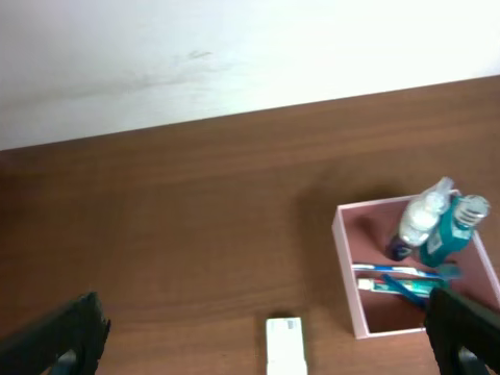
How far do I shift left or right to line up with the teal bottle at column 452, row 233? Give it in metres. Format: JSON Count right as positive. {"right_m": 0.247}
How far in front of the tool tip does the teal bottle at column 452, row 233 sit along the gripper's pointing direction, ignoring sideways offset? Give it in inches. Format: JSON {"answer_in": 12.3}
